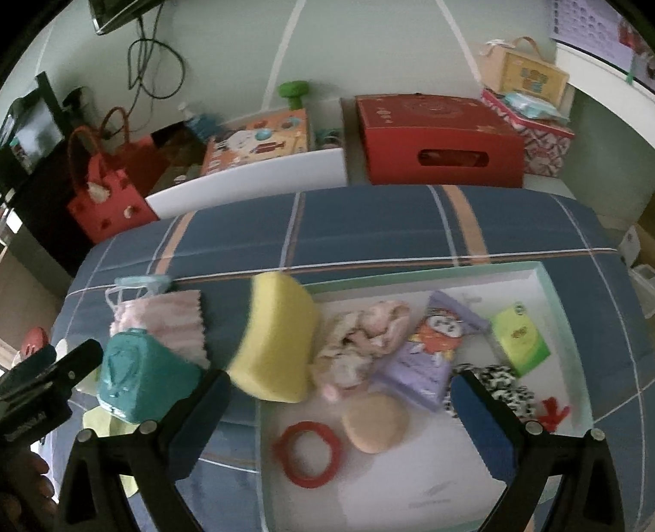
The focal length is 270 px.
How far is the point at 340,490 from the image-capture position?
156mm

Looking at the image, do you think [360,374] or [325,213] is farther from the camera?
[325,213]

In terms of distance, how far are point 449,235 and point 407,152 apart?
211mm

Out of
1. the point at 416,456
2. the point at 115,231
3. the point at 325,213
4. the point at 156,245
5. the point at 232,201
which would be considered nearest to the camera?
the point at 416,456

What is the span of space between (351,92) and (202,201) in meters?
0.45

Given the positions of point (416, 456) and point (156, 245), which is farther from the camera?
point (156, 245)

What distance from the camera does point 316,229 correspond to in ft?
1.11

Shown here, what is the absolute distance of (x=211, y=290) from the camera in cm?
30.7

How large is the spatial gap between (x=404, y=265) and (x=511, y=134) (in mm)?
405

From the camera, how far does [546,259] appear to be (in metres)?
0.25

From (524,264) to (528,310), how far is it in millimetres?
49

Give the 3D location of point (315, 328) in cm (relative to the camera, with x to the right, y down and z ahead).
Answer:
(-1.1, 5.7, 23.4)

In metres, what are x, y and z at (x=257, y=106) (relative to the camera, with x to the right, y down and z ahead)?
(-0.190, -0.432, 0.601)

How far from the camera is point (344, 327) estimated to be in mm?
220

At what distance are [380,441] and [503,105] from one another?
2.229ft

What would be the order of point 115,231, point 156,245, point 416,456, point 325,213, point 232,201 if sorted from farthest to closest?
point 115,231 → point 232,201 → point 156,245 → point 325,213 → point 416,456

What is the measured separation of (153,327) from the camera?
244 mm

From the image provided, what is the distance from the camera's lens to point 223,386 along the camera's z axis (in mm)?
93

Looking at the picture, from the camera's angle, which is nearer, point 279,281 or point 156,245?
point 279,281

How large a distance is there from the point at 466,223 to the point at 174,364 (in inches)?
14.55

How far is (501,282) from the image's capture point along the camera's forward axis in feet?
0.77

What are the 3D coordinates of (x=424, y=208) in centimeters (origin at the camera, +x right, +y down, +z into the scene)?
(13.0, -8.0, 33.7)

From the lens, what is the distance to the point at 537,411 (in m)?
0.15
